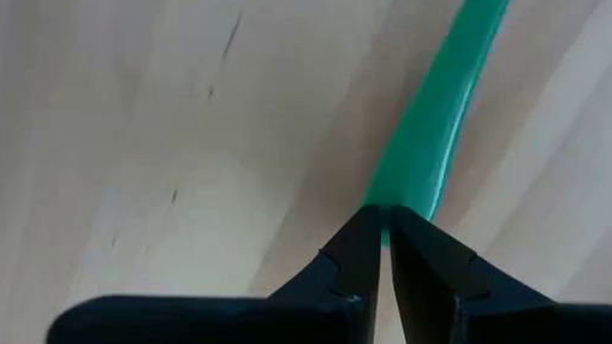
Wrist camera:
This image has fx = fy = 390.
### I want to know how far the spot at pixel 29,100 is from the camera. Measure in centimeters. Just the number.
9.7

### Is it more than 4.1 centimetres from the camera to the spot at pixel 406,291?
yes

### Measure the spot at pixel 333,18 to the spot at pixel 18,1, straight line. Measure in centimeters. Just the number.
7.0

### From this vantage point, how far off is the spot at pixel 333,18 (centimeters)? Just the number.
9.0

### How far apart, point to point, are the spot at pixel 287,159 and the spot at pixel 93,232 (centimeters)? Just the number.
5.6

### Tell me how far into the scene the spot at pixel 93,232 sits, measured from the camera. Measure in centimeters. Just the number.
10.9

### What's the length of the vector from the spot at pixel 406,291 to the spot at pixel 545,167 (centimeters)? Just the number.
5.6

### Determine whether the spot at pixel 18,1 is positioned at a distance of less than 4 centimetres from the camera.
no

